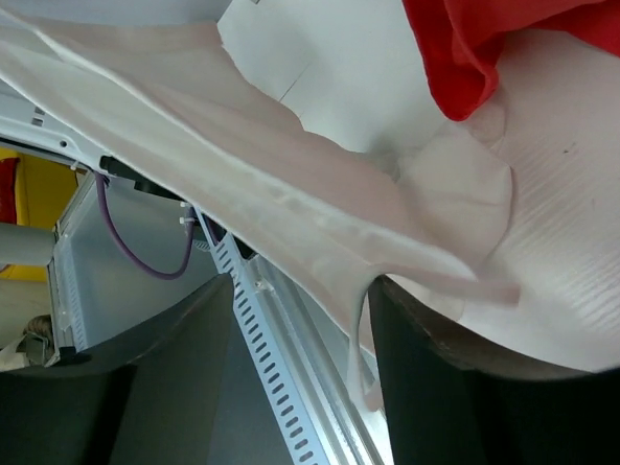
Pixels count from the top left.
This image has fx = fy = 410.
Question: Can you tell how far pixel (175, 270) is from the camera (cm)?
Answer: roughly 53.7 centimeters

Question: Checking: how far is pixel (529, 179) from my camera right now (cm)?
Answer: roughly 28.8 centimeters

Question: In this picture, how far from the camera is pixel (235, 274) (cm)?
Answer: roughly 46.0 centimeters

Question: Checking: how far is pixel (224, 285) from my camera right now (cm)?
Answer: roughly 13.5 centimeters

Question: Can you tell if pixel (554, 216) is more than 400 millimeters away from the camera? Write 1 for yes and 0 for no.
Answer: 0

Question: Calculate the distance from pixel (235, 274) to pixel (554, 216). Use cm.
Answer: roughly 31.5 centimeters

